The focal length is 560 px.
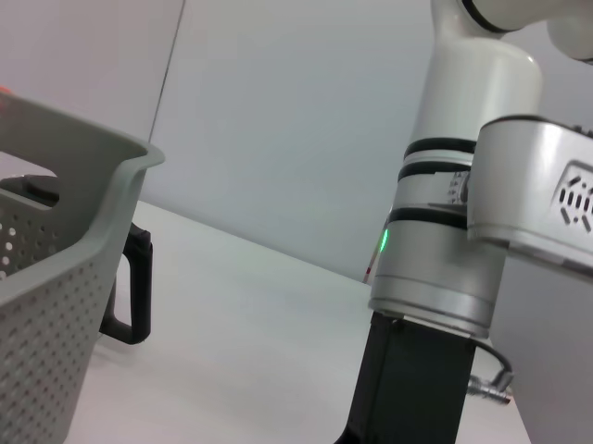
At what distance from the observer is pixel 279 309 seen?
2.118 ft

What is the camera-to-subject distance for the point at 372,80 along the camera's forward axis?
2.586 feet

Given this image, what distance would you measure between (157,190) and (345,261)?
313 mm

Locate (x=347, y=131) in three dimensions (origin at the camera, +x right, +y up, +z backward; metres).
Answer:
(0.082, 0.135, -0.809)

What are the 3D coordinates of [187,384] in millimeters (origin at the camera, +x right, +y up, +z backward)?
(-82, -127, -451)

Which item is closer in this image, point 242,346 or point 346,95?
point 242,346

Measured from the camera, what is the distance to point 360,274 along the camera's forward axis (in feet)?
2.780

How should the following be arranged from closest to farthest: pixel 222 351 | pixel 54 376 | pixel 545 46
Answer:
1. pixel 54 376
2. pixel 222 351
3. pixel 545 46

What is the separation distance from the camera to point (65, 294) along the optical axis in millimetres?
257

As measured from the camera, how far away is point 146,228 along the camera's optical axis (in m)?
0.768

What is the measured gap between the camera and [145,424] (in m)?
0.393

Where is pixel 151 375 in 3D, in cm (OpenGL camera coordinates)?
(-11.0, -11.8, -44.8)

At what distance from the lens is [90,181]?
354 mm

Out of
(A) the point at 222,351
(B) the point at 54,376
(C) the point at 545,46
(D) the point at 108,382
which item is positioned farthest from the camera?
(C) the point at 545,46

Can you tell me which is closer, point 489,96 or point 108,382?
point 489,96

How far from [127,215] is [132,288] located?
15.9 centimetres

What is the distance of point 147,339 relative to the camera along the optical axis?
49.7cm

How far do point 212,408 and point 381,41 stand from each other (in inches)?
21.76

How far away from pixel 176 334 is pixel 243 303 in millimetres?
120

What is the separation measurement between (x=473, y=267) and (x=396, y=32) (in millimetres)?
575

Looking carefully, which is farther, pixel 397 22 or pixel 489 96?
pixel 397 22

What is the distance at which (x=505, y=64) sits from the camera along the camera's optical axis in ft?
0.972

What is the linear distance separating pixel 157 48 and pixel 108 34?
0.236 feet
